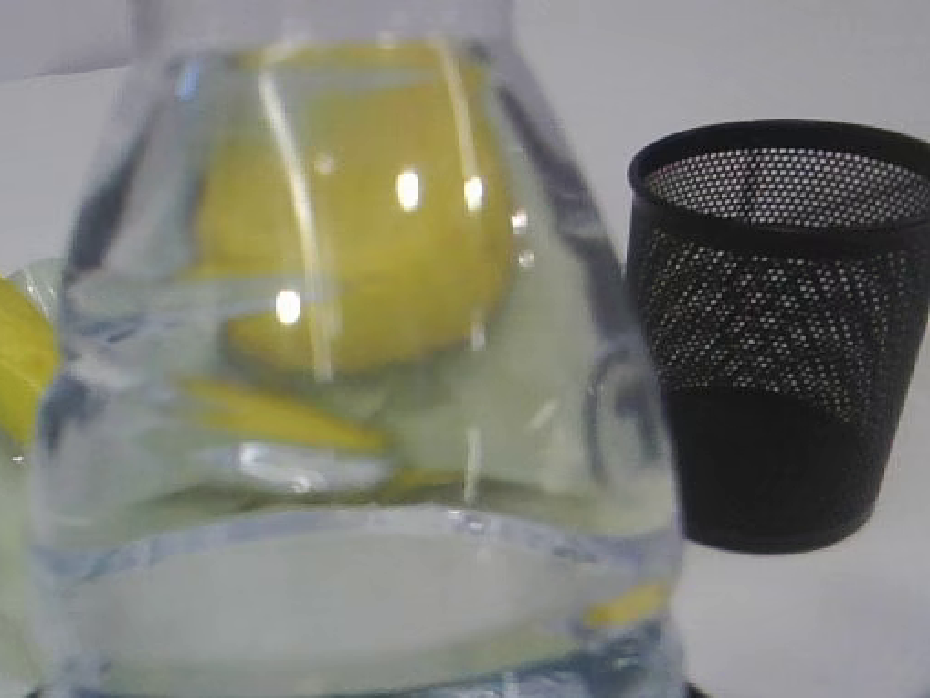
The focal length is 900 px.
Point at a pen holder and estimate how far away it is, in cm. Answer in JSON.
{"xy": [786, 329], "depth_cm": 23.9}
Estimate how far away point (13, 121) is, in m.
0.734
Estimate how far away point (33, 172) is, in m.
0.623
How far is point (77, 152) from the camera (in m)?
0.652
